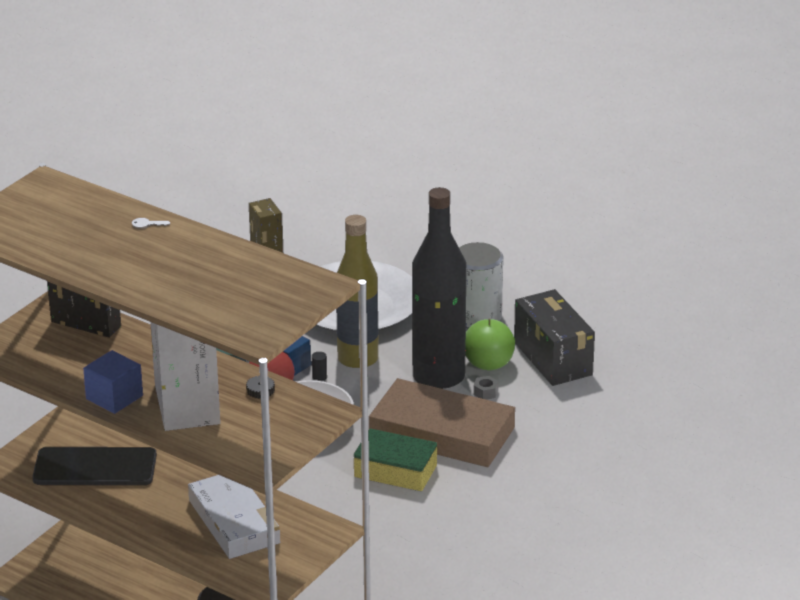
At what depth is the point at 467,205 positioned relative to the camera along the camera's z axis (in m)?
3.84

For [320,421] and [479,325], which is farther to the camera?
[479,325]

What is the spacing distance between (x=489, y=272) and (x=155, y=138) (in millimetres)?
794

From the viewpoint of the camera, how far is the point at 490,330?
3.42 m

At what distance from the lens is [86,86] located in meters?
4.18

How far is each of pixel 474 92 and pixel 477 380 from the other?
34.85 inches

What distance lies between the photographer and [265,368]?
2.56 m

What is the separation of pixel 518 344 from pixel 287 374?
1.160 feet

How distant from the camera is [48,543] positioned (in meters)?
3.12

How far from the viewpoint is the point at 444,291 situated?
333.3 cm

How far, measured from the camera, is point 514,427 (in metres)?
3.34

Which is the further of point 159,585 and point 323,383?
point 323,383

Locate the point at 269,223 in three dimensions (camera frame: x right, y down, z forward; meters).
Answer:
(-0.187, -0.110, 3.462)

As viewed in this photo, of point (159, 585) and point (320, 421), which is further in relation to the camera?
point (159, 585)

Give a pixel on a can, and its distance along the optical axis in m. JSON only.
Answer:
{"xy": [483, 282], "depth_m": 3.499}

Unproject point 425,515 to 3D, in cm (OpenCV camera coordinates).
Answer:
(3.4, 28.4, 318.2)

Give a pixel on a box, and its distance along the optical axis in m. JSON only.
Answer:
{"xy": [445, 420], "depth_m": 3.297}

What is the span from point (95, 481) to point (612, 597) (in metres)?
0.67

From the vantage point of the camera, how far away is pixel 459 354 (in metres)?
3.41
